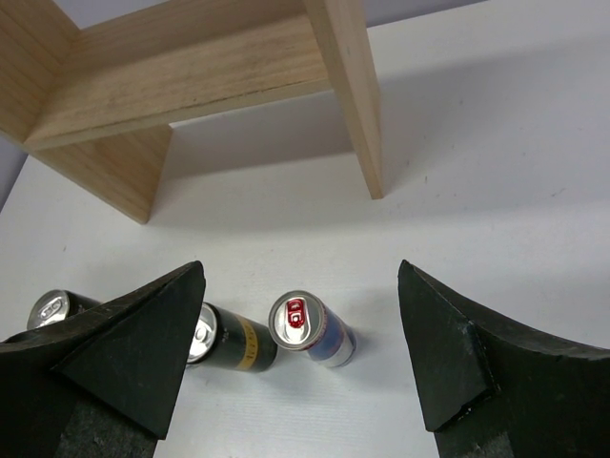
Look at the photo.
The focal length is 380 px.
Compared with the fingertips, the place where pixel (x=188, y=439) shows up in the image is lower.
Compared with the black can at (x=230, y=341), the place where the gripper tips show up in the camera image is higher.
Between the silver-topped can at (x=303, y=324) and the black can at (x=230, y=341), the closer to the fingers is the silver-topped can.
